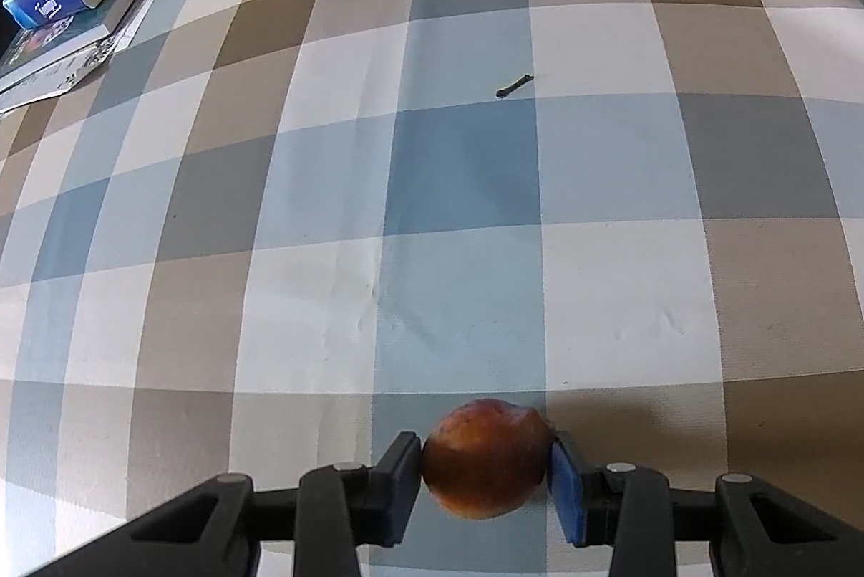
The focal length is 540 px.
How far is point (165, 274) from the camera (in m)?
0.23
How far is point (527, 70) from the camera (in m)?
0.23
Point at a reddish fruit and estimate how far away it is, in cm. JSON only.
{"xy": [484, 459], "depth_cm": 13.1}
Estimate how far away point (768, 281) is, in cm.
18.7
